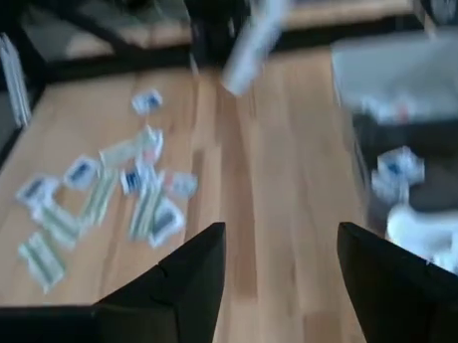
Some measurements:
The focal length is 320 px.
In this picture, the green-striped packet located at (36, 252) is left of the gripper or right?
left
Forward gap along the tool axis between gripper tips and the green-striped packet located at (36, 252)? Say it as you would aloud.
twenty-five centimetres
